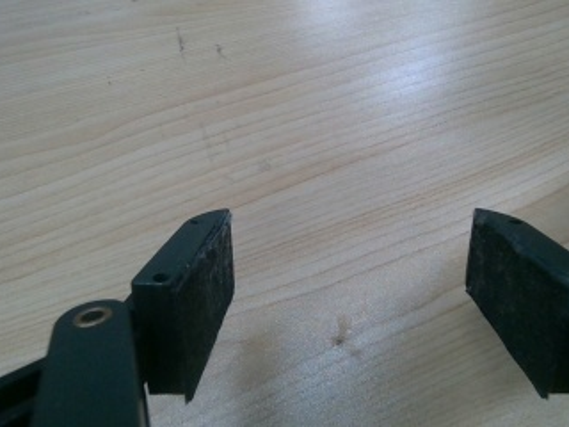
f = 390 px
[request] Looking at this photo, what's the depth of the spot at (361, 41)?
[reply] 8.7 in
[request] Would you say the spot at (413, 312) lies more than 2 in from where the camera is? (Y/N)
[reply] Y
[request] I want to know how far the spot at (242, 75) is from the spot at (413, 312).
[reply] 6.0 in
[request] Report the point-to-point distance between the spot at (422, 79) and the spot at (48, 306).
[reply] 7.6 in
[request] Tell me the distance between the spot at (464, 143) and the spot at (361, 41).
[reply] 3.7 in
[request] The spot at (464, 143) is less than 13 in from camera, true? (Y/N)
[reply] Y
